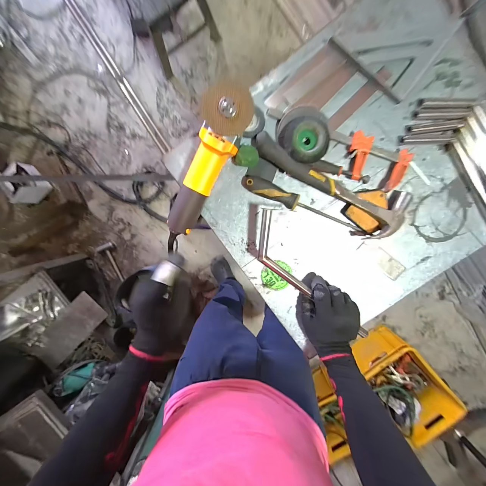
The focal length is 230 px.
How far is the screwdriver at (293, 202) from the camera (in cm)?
46.9
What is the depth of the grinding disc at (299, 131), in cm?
43.6
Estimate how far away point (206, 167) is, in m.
0.397
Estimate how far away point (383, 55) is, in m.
0.415
